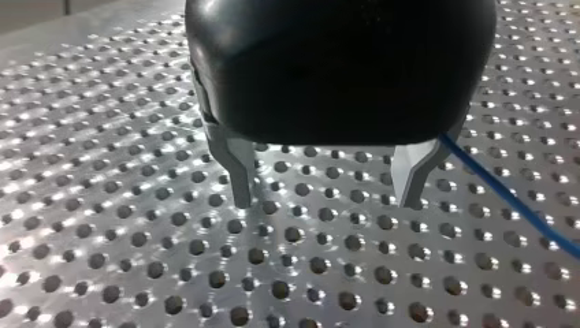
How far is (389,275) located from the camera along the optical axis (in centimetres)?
18.0

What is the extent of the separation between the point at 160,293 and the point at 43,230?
2.88 inches

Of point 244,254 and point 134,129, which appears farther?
point 134,129

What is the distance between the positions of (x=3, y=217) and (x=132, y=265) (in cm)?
7.8

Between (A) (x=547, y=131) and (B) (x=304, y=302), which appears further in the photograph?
(A) (x=547, y=131)

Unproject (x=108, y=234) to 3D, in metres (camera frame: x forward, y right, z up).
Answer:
(0.200, -0.089, -0.028)

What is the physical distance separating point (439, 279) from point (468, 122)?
108 millimetres

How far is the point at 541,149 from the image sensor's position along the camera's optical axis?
0.226 metres

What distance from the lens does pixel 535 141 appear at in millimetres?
231

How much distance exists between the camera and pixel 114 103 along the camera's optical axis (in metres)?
0.268

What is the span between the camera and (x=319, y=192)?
0.212 meters

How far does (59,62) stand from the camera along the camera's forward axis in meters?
0.302

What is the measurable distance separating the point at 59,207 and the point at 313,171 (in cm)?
13.1

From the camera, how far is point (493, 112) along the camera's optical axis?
0.248m

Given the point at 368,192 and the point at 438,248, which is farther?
the point at 368,192

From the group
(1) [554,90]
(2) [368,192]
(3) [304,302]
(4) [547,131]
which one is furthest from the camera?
(1) [554,90]

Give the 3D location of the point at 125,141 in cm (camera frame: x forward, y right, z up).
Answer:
(24.2, -9.9, 2.1)

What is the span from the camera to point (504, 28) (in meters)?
0.315

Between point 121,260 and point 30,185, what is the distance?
0.255 feet

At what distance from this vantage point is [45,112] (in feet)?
0.864

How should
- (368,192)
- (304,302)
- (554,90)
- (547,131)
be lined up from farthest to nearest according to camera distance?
(554,90) → (547,131) → (368,192) → (304,302)

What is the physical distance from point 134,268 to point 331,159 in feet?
0.368

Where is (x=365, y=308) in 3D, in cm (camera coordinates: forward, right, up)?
(17.0, 2.9, -5.4)
